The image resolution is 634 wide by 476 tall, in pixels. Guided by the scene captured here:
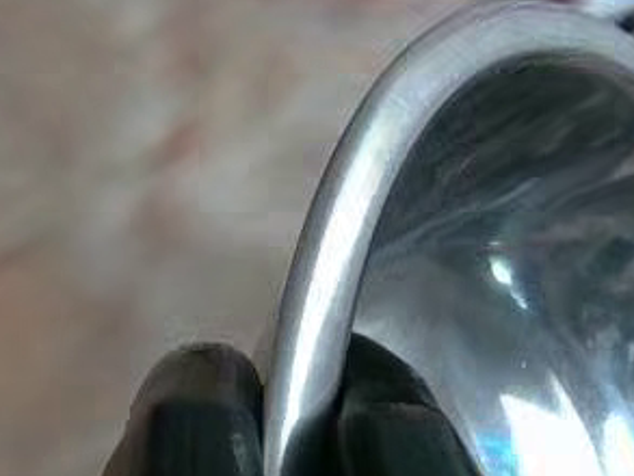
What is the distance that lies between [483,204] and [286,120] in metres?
0.320

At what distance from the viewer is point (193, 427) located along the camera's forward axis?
0.067 meters

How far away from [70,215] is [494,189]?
20.8 centimetres

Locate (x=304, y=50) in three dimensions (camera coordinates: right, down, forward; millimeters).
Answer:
(-10, -114, 551)

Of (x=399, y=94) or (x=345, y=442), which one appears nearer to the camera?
(x=345, y=442)

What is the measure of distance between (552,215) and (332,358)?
0.097m

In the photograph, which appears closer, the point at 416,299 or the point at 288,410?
the point at 288,410

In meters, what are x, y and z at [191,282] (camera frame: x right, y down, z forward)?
(-0.048, 0.017, 0.328)

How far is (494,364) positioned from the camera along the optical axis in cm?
16.6

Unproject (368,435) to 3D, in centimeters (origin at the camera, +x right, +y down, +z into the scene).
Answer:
(0.4, 1.6, 7.0)

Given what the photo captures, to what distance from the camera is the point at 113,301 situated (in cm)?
29.9

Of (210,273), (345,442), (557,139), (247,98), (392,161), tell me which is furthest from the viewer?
(247,98)

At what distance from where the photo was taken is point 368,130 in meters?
0.095

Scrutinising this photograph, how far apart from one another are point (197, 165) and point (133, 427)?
0.329m

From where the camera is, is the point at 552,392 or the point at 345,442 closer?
the point at 345,442

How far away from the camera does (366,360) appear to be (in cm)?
8.4

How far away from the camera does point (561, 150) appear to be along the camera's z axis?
0.154 metres

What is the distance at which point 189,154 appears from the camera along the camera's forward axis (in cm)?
39.6

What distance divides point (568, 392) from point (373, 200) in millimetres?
103

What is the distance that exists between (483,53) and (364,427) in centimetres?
5.9

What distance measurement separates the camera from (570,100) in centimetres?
14.2

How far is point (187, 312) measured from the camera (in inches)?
12.36

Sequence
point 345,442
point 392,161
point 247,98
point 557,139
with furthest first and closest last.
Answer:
point 247,98 → point 557,139 → point 392,161 → point 345,442
